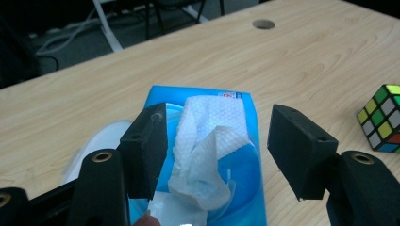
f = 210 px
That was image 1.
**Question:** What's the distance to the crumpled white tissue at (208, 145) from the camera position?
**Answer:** About 15.2 cm

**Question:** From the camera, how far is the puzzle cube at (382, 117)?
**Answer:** About 22.7 cm

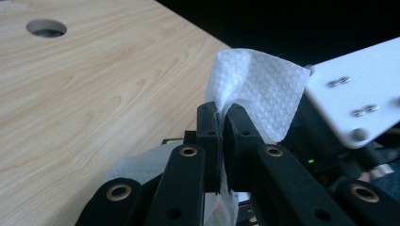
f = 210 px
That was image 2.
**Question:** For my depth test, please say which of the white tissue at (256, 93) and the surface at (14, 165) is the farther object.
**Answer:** The surface at (14, 165)

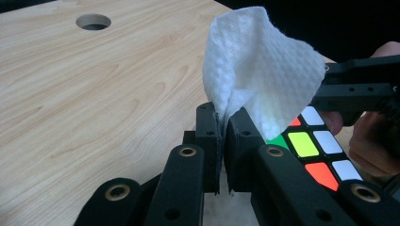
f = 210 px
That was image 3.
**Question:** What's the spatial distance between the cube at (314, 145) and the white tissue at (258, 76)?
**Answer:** About 4.9 cm

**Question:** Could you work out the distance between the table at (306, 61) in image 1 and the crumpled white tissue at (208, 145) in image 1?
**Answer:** About 29.5 cm

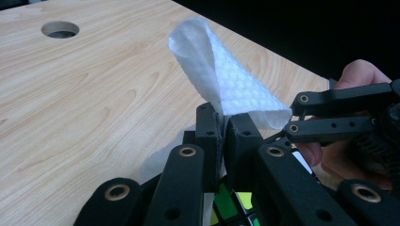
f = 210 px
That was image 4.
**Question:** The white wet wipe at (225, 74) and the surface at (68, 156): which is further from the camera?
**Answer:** The surface at (68, 156)

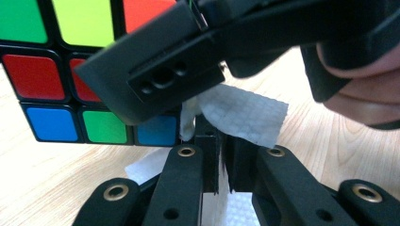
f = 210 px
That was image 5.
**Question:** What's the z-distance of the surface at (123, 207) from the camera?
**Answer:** About 6.1 cm

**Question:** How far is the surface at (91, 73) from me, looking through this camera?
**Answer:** About 4.6 cm

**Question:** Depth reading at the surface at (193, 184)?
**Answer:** About 6.7 cm

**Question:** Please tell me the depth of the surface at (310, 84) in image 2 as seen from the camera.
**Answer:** About 11.2 cm

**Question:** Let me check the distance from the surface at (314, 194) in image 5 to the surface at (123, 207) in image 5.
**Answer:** About 5.8 cm

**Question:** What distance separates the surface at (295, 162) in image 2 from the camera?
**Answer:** About 6.5 cm

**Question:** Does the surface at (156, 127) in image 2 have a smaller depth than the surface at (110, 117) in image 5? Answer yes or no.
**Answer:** No

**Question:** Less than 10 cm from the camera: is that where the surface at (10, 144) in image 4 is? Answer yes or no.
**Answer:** No

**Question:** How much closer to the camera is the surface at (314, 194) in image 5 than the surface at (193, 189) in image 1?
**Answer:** 7.6 cm

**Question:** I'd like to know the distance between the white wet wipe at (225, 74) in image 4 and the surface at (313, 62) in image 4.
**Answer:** About 60.8 cm

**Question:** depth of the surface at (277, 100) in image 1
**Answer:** About 29.8 cm

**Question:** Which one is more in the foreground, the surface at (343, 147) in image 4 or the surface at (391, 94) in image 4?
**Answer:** The surface at (391, 94) in image 4

